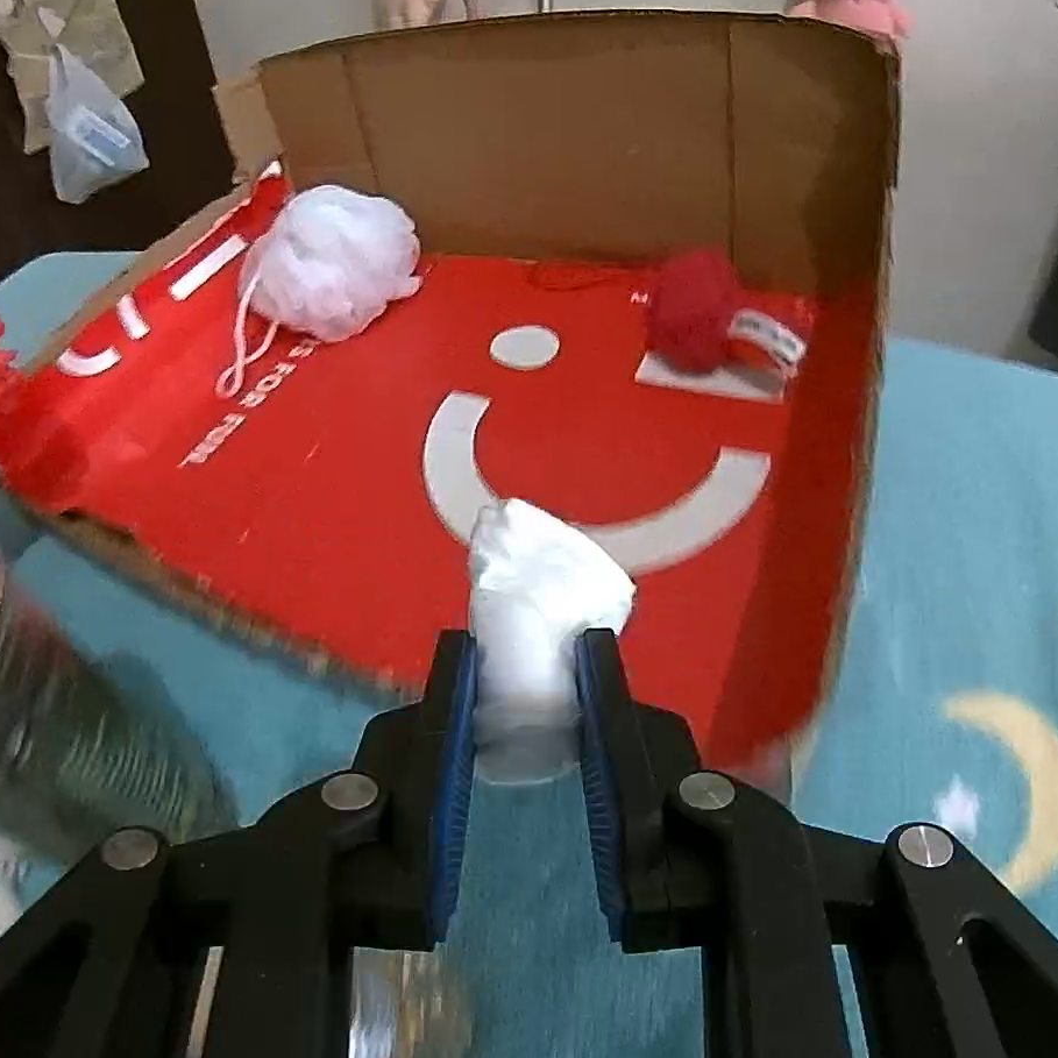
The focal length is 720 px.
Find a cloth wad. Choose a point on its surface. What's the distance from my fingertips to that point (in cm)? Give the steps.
Where the fingertips would meet: at (526, 668), depth ≈ 12.9 cm
Cloth wad: at (542, 595), depth ≈ 12.0 cm
Forward = object depth - fingertip depth = 12.0 - 12.9 = -0.9 cm
Right of the fingertips ≈ 0.3 cm
Down from the fingertips ≈ -1.5 cm
Straight-line distance = √(forward² + right² + down²) = √((-0.9)² + 0.3² + (-1.5)²) = 1.8 cm
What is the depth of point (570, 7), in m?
1.045
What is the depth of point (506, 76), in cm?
31.5
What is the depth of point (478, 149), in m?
0.352
